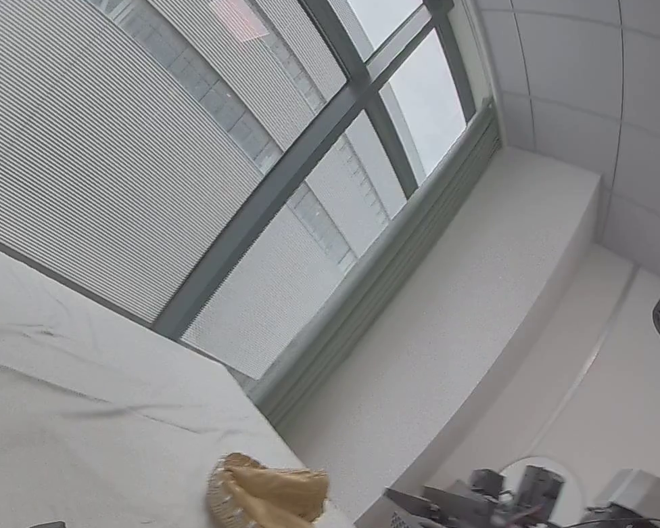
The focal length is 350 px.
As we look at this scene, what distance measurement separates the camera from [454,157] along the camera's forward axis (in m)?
2.438

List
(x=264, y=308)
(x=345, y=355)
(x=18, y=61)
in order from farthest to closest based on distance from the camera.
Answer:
(x=345, y=355) → (x=264, y=308) → (x=18, y=61)

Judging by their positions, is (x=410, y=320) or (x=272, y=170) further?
(x=410, y=320)

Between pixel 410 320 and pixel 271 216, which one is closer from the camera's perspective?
pixel 271 216

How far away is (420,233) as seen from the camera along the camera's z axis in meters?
2.357

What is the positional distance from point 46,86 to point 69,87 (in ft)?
0.272

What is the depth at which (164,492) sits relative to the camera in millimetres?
483

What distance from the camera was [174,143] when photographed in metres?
1.324

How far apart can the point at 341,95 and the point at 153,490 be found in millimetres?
1889

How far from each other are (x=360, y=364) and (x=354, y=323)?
277 millimetres

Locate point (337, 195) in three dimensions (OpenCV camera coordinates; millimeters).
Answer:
(44, -361, 1935)

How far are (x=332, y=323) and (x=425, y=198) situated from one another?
100.1 cm

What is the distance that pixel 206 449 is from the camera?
756 millimetres

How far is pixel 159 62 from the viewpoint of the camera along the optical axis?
46.11 inches

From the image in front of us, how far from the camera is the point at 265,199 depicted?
1.627 metres

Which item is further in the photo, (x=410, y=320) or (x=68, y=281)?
(x=410, y=320)

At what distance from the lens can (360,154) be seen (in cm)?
197.0

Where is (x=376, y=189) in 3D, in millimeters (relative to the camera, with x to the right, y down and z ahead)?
(276, -436, 2142)

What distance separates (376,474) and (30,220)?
84.50 inches

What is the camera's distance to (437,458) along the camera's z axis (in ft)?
7.011

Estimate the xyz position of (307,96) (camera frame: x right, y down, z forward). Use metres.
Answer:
(-0.076, -0.817, 1.705)

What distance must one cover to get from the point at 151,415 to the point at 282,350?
136.3cm

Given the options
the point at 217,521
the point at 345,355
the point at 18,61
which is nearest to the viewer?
the point at 217,521
